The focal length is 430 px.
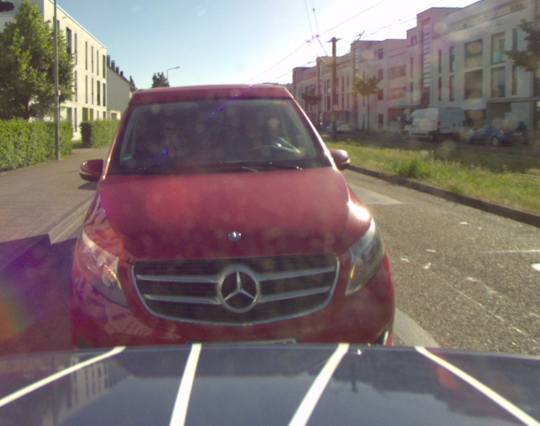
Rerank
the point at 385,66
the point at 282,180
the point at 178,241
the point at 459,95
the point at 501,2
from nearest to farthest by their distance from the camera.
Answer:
1. the point at 178,241
2. the point at 282,180
3. the point at 501,2
4. the point at 459,95
5. the point at 385,66

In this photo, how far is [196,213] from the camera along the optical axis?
259cm

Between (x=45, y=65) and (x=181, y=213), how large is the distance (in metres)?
16.0

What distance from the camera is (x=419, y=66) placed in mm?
49220

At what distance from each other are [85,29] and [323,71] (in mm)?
53902

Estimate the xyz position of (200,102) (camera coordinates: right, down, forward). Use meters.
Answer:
(-0.67, -1.02, 3.91)

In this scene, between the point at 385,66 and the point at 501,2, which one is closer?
the point at 501,2

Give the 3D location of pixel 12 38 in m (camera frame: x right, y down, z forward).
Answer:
(-10.06, -6.61, 14.58)

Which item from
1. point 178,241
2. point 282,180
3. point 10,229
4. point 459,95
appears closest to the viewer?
point 178,241

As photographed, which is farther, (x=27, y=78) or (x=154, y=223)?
(x=27, y=78)

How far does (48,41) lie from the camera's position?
14981 millimetres

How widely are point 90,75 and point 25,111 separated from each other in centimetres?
1933

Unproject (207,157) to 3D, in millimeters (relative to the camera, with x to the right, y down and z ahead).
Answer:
(-892, -743, 5803)

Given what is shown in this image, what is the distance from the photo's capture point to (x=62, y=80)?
1604 centimetres

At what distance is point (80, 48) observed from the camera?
30337 millimetres

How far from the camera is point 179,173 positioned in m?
4.11

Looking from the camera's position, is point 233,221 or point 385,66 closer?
point 233,221

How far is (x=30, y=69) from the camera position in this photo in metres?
15.0

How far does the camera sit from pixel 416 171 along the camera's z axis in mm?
10661

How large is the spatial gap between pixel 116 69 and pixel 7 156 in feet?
198

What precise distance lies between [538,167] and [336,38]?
57.5 ft

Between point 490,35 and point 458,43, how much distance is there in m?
4.29

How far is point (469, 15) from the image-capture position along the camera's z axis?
42.6m
